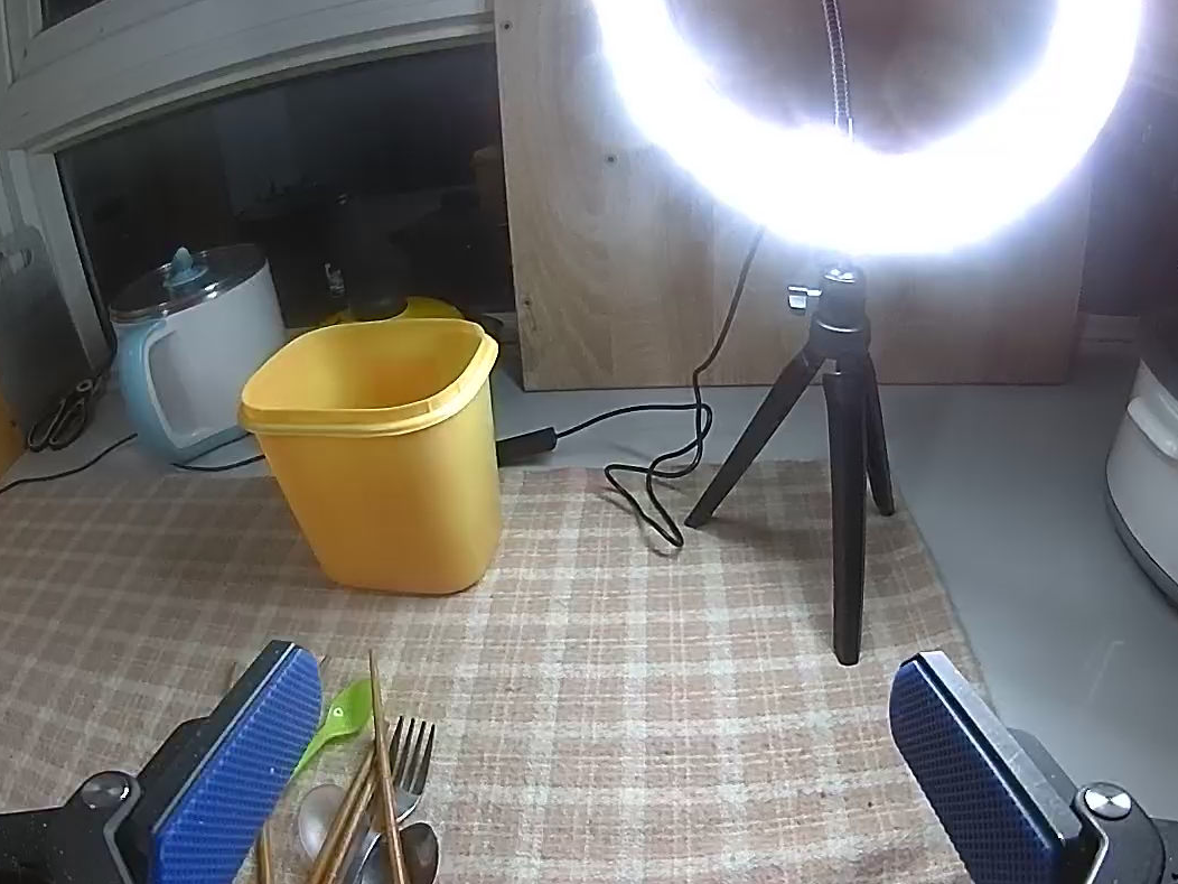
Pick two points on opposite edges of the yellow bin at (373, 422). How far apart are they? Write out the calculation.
Physical size ~ 17.0 cm
Edges: (367, 322), (372, 588)
Size in the image = sqrt((372 - 367)**2 + (588 - 322)**2) = 266 px
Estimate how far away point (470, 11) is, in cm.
49.7
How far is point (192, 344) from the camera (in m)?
0.519
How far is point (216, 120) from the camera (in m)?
0.599
